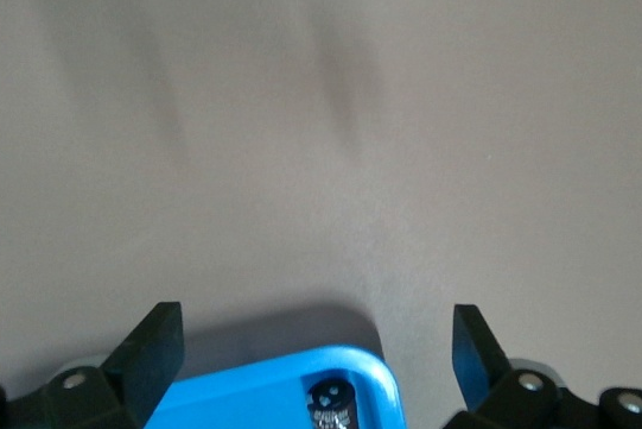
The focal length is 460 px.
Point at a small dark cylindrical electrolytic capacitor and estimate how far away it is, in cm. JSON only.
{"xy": [334, 396], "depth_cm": 26.6}
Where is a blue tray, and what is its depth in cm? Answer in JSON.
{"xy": [256, 398], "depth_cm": 28.2}
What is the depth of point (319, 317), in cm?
28.0
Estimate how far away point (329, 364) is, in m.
0.249
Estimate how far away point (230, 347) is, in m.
0.277
